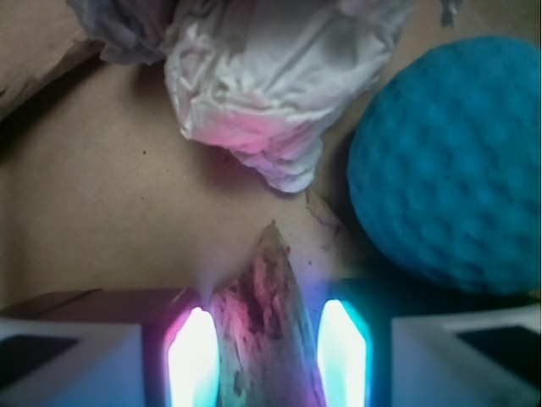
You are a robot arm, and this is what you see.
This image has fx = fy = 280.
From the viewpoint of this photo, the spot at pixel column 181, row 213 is 0.063 metres away.
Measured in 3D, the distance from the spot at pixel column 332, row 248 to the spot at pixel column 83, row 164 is 0.060 metres.
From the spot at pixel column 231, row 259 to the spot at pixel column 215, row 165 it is 0.022 metres.
